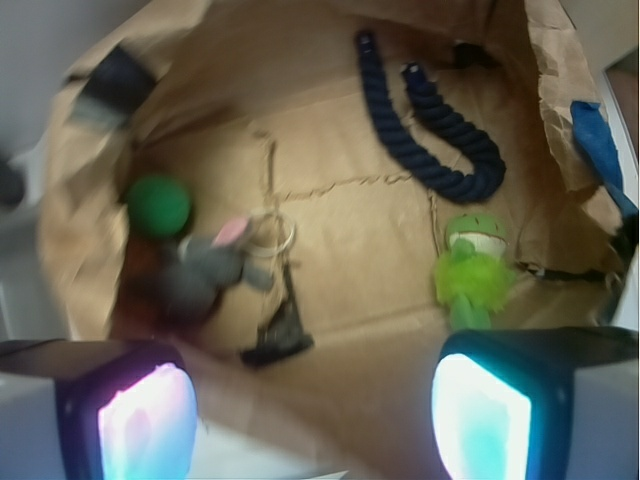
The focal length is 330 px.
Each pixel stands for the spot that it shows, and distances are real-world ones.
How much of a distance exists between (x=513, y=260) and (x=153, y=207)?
23.8cm

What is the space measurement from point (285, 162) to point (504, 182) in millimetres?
152

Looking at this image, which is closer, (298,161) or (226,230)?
(226,230)

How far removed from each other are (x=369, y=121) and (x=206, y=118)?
116mm

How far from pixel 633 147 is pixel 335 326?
272mm

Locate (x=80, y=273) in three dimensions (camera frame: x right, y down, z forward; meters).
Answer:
(-0.089, 0.011, 0.127)

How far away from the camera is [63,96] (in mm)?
133

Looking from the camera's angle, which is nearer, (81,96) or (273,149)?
(81,96)

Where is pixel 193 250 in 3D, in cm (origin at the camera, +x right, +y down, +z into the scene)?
(-6.7, 0.3, 20.0)

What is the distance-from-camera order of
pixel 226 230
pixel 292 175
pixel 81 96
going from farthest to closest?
1. pixel 292 175
2. pixel 226 230
3. pixel 81 96

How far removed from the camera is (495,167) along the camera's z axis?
21.3 cm

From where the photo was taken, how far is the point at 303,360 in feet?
0.718

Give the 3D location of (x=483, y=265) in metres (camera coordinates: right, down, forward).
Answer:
(0.105, 0.012, 0.189)

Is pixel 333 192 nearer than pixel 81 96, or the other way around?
pixel 81 96

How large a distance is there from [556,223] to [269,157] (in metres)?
0.188

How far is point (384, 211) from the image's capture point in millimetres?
226

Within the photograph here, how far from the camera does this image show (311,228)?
8.92 inches

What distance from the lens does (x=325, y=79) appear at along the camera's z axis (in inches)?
9.08

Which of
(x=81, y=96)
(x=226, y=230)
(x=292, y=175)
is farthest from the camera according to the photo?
(x=292, y=175)

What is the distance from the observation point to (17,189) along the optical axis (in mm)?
258

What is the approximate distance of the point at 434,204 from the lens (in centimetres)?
22.1

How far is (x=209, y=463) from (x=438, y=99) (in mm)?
293

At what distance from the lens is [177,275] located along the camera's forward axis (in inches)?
7.80
